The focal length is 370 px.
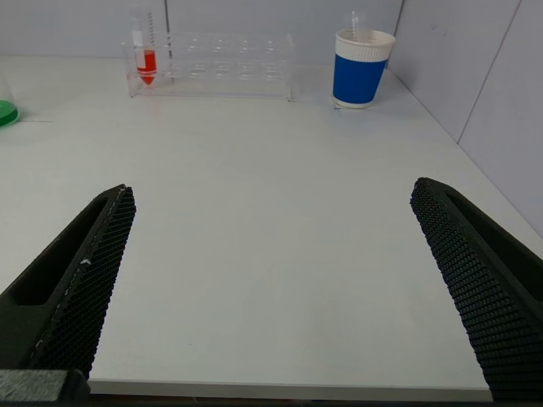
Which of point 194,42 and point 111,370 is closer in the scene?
point 111,370

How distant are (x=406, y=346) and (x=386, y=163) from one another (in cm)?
23.1

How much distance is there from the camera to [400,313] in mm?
264

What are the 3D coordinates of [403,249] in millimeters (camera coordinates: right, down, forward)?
(110, 38, 316)

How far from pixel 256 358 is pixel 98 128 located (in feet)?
1.166

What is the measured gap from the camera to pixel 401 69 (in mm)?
640

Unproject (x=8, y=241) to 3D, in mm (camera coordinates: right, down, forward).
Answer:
(-216, 31, 285)

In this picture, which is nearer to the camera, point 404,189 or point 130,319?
point 130,319

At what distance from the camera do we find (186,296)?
0.259 metres

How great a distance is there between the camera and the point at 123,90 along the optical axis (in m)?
0.543

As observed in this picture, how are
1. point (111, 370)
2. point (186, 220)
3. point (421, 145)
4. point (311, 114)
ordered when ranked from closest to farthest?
point (111, 370) < point (186, 220) < point (421, 145) < point (311, 114)

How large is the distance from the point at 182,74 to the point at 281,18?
20.8 centimetres

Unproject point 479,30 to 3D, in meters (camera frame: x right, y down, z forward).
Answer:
(0.235, -0.196, 0.436)

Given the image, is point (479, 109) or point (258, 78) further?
point (258, 78)

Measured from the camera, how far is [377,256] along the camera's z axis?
12.04 inches

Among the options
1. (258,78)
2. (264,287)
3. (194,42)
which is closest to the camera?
(264,287)

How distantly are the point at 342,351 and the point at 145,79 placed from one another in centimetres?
46.0

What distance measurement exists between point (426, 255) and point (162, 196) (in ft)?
0.786

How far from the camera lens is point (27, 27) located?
24.26 inches

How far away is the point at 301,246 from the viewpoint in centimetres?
30.8

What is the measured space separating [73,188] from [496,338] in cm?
36.0

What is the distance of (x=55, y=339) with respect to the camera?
6.9 cm

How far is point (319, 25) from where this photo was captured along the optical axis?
2.123 ft
